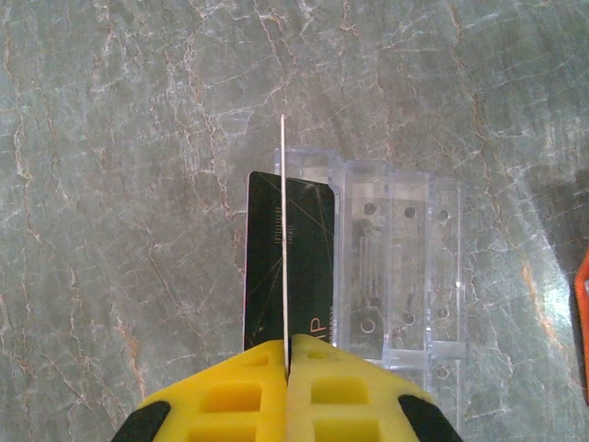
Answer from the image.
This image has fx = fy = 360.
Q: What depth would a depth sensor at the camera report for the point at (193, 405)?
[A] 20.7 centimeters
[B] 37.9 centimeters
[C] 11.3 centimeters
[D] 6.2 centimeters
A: D
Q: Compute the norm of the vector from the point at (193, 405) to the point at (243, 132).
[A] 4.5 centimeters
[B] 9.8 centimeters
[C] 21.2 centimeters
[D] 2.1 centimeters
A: C
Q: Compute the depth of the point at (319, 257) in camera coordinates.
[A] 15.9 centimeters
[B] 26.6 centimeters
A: A
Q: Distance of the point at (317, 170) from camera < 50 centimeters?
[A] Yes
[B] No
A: A
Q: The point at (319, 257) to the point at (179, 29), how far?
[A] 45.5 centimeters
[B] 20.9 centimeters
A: B
